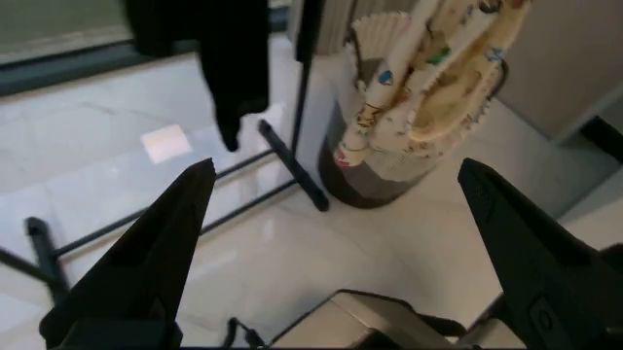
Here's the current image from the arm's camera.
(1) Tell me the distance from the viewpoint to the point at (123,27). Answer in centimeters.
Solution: About 119.2 centimeters.
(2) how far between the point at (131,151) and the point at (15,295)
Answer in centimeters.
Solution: About 48.3 centimeters, straight-line.
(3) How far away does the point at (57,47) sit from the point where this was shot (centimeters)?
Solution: That's 111.9 centimeters.
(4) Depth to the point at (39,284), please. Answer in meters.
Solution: The depth is 0.810 meters.
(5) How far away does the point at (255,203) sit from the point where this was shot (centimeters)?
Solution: Depth: 103.9 centimeters.
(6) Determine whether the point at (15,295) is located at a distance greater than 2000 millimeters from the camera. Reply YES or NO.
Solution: NO
